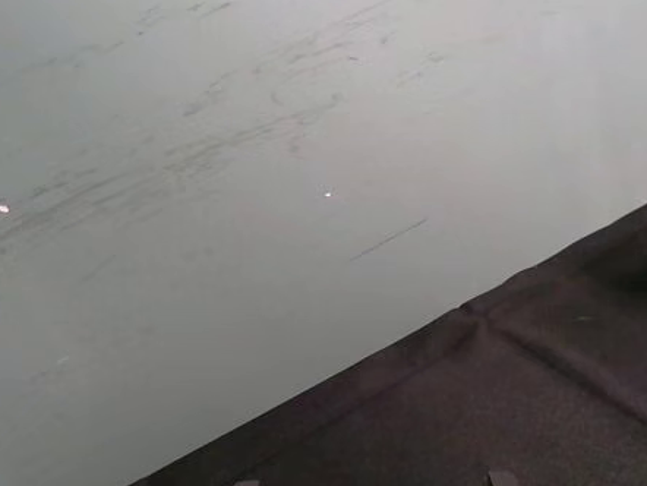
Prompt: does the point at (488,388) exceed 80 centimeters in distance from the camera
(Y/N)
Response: N

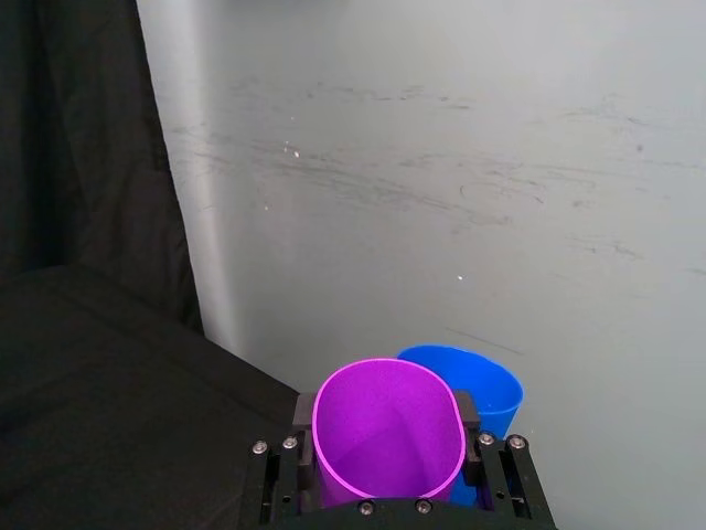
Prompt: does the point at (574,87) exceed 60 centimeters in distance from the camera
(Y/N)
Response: N

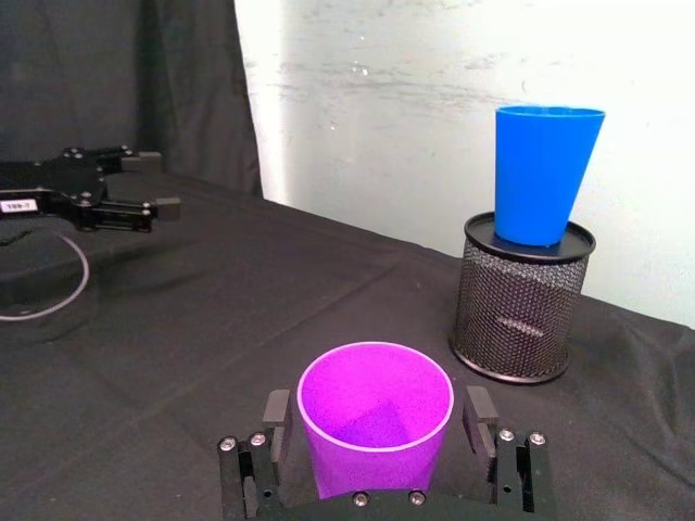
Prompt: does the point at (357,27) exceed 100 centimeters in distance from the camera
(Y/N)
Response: N

